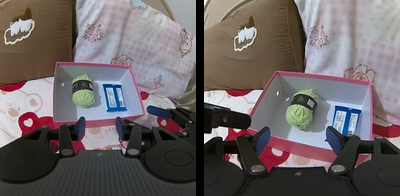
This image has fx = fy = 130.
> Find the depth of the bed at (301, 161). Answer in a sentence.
It's 33.2 cm away.
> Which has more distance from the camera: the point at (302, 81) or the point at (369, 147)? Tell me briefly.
the point at (302, 81)
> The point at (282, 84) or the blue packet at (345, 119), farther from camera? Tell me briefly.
The point at (282, 84), by depth.
